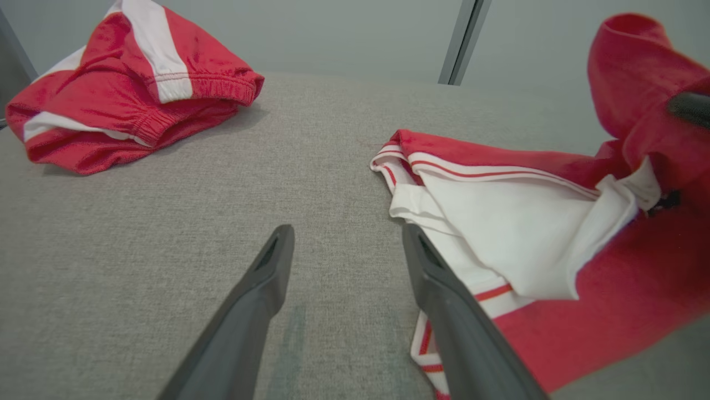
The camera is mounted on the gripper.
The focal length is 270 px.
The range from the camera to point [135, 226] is 0.16 meters.
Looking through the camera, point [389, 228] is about 0.17 meters away.
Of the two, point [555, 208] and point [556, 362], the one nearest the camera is point [556, 362].
